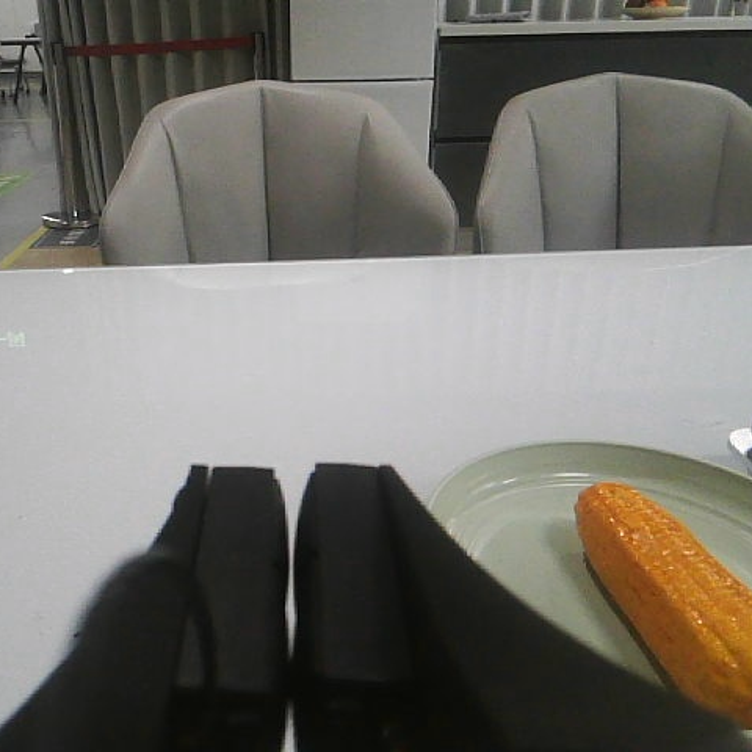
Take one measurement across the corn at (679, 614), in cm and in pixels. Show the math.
Physical size ≈ 4.4 cm
Opposite edges: (648, 646), (725, 569)
Size in the image = √((725 − 648)² + (646 − 569)²) = 109 px
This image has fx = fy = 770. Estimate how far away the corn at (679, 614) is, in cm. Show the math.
Depth = focal length × physical size ÷ size in the image = 770 × 4.4 ÷ 109 = 31.1 cm
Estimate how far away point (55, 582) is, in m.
0.388
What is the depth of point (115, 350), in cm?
65.7
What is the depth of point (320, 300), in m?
0.763
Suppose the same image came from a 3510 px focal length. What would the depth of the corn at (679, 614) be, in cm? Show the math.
Depth = focal length × physical size ÷ size in the image = 3510 × 4.4 ÷ 109 = 141.7 cm
